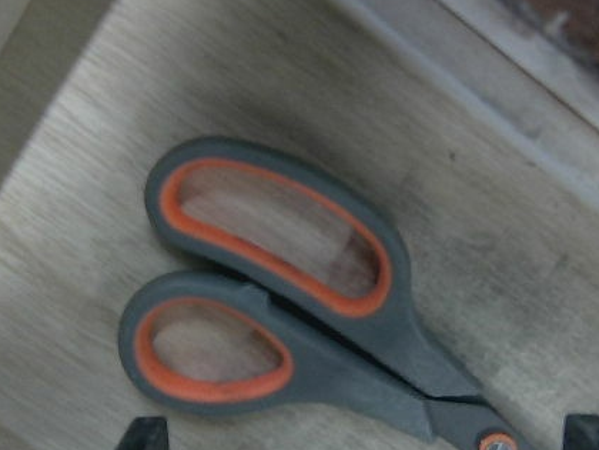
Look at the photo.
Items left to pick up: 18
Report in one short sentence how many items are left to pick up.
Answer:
There are 18 items left to pick up.
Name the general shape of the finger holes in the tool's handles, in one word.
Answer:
Oval
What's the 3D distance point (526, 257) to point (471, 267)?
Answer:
Estimated: 15mm.
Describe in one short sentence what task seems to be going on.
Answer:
The gripper seems to be positioned over a pair of scissors, possibly to pick it up.
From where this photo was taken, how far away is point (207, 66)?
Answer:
Estimated at 175mm.
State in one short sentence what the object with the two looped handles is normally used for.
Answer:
It is normally used for cutting things such as paper or fabric.
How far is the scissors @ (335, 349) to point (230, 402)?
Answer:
Straight line: 33mm.
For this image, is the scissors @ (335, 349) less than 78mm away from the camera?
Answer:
No.
